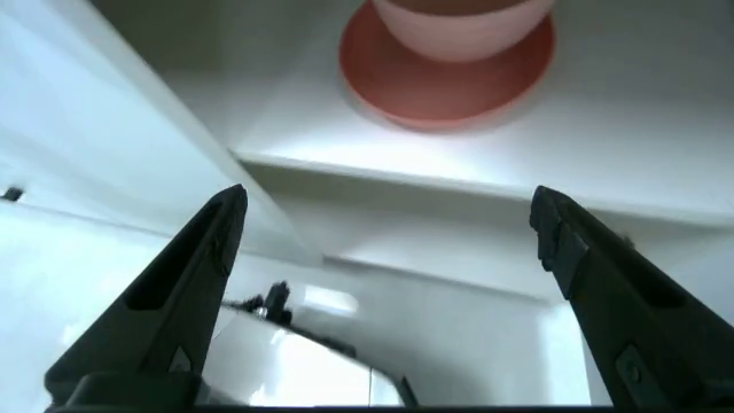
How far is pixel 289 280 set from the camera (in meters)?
0.667

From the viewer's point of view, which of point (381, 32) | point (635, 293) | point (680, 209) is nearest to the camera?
point (635, 293)

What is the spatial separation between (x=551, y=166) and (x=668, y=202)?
68 millimetres

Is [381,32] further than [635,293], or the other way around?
[381,32]

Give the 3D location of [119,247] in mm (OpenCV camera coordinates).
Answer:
(-505, 80, 772)

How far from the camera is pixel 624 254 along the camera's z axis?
0.286 feet

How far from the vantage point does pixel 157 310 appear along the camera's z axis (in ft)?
0.246

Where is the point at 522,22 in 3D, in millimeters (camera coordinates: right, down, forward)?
(100, -117, 230)

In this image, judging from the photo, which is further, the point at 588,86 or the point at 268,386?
the point at 268,386

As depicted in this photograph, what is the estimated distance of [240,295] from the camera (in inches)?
27.07

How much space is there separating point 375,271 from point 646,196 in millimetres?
457

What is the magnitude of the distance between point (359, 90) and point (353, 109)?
0.054ft

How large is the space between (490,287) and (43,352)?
0.869 m

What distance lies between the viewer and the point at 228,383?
40.7cm

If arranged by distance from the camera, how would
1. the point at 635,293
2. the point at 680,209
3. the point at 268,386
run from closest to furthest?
the point at 635,293 → the point at 680,209 → the point at 268,386

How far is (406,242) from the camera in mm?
530

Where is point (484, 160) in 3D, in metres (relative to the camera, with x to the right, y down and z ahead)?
(0.082, -0.033, 0.251)

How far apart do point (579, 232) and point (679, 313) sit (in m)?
0.030

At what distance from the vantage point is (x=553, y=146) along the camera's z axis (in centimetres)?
24.4

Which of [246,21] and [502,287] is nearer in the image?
[246,21]

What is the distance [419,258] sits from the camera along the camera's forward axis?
52.0 cm

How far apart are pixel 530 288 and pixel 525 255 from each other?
0.043 m

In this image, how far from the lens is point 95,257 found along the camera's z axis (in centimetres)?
77.8
